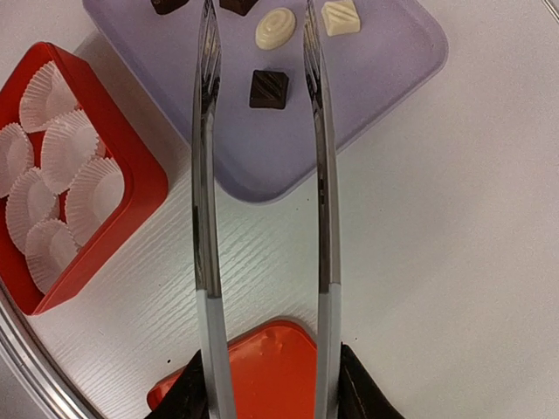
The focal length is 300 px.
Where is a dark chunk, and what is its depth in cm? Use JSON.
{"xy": [268, 88], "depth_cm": 19.9}
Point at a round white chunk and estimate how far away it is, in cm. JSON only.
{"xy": [278, 28], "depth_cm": 19.8}
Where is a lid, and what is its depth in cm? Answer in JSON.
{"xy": [262, 374], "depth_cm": 23.4}
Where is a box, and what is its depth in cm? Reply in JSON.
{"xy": [113, 147], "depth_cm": 17.5}
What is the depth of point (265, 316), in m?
0.232
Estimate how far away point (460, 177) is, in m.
0.208
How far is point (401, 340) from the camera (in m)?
0.223
